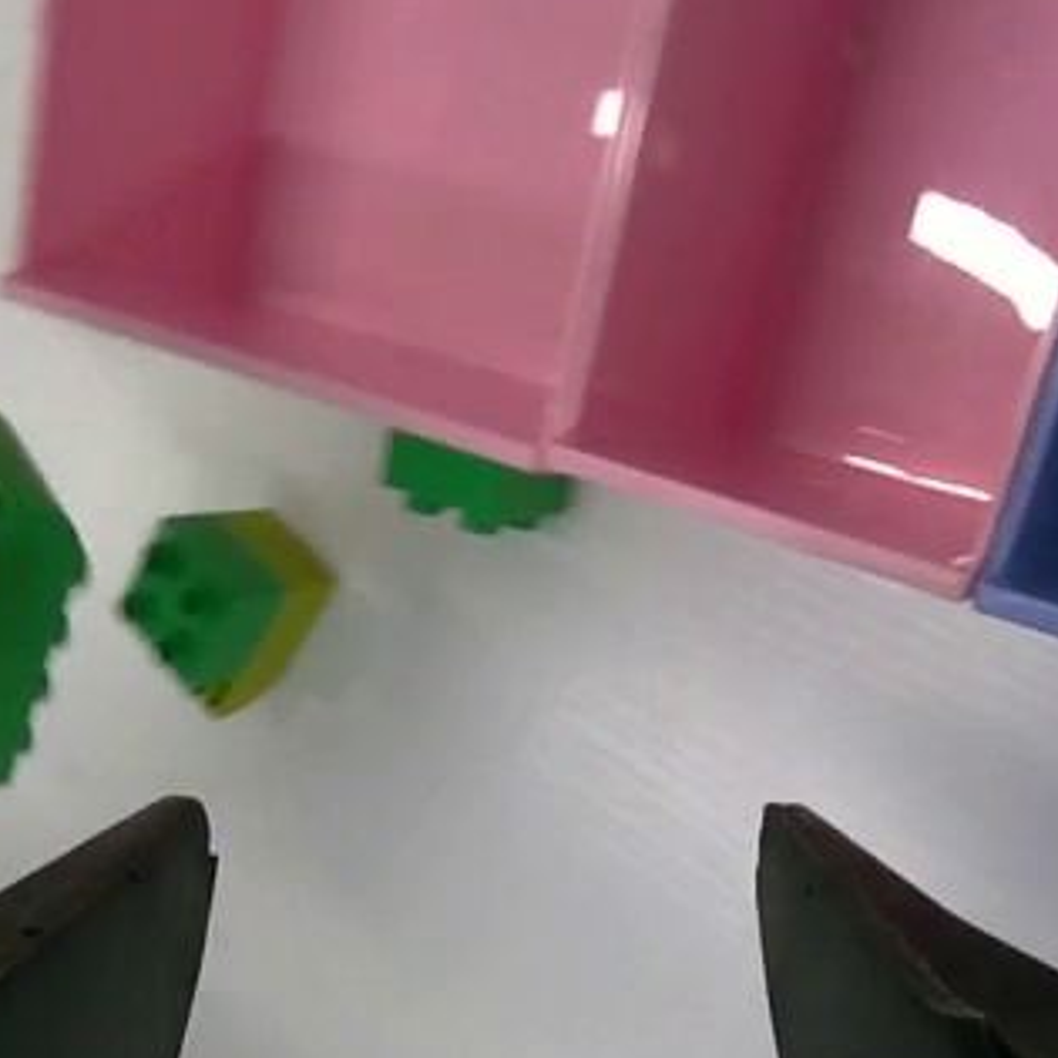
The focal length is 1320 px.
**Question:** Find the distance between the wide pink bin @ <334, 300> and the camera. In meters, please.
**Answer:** The camera is separated from the wide pink bin @ <334, 300> by 0.334m.

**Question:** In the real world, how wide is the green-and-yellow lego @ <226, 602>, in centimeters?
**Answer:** The width of the green-and-yellow lego @ <226, 602> is 5.1cm.

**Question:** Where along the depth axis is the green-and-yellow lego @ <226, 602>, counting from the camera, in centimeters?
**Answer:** Along the camera's viewing axis, the green-and-yellow lego @ <226, 602> is 32.2cm out.

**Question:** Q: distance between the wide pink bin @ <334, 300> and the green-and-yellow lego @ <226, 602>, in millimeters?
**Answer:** The direct distance between the wide pink bin @ <334, 300> and the green-and-yellow lego @ <226, 602> works out to 82mm.

